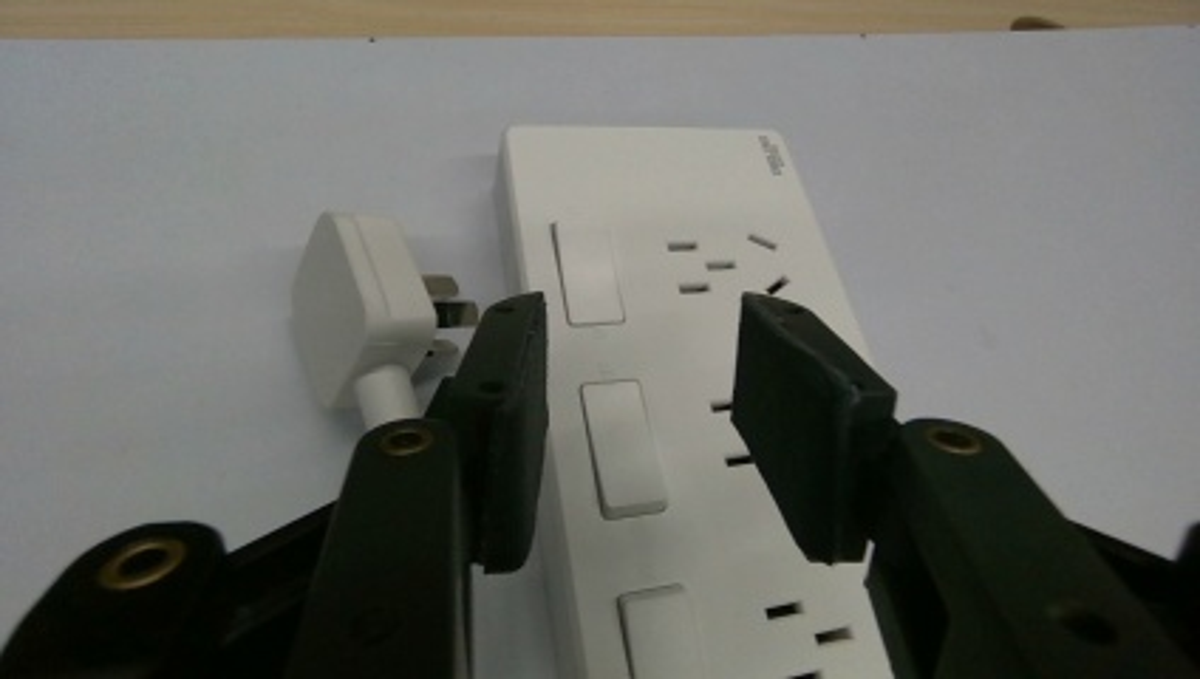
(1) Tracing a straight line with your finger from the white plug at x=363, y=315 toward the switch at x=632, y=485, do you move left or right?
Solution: right
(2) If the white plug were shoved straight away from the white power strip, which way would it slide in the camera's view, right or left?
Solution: left
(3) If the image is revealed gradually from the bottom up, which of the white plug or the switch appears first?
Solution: the switch
